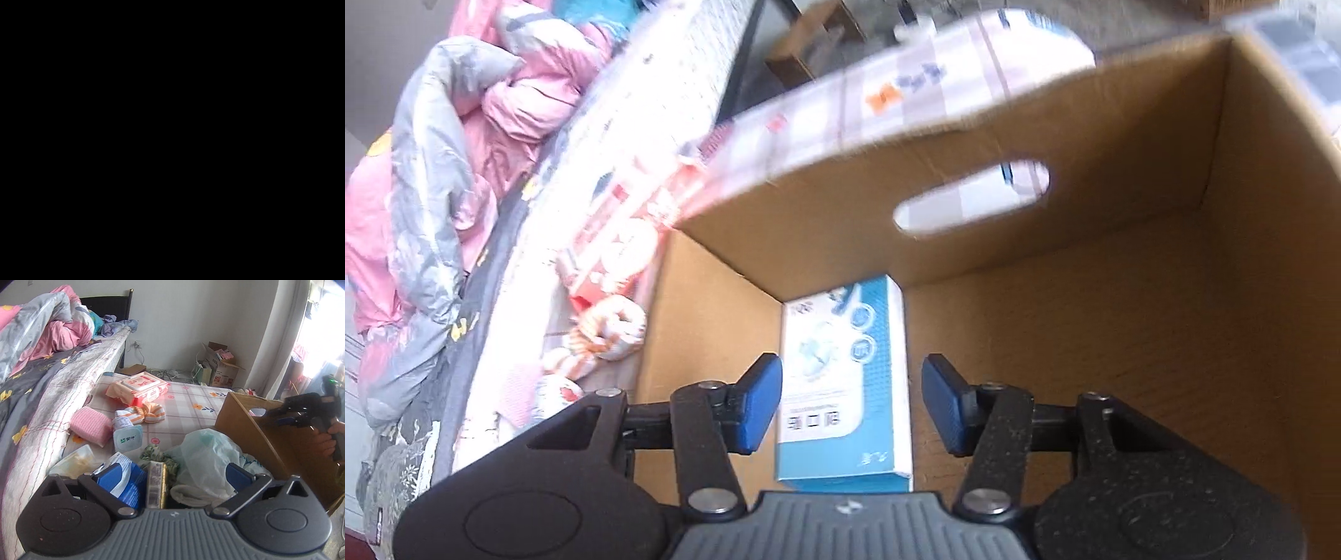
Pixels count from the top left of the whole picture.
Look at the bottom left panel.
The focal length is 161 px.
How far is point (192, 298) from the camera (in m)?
1.42
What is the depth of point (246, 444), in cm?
32.6
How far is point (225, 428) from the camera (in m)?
0.42
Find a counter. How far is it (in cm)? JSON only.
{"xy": [194, 396], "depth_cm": 58.9}
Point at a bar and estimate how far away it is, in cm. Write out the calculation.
Pixel: (156, 484)
Endpoints: (147, 484), (168, 485)
Size in pixels = √((168 - 147)² + (485 - 484)²) = 21 px
Physical size ≈ 3.0 cm
Distance = focal length · physical size / size in pixels = 161 · 3.0 / 21 = 23.0 cm
